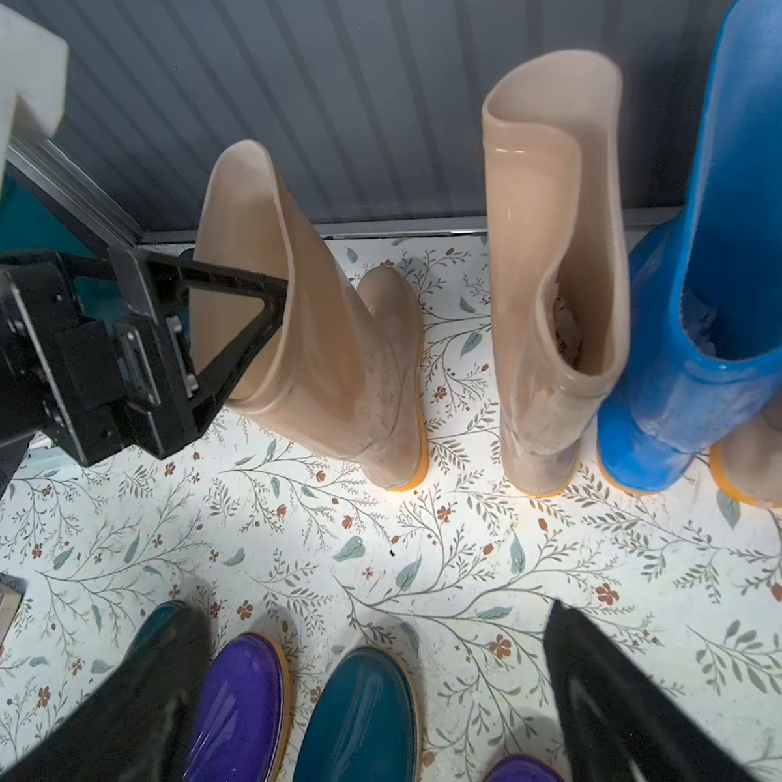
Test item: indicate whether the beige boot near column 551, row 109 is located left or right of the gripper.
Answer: Right
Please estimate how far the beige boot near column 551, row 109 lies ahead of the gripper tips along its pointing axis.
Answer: 16.5cm
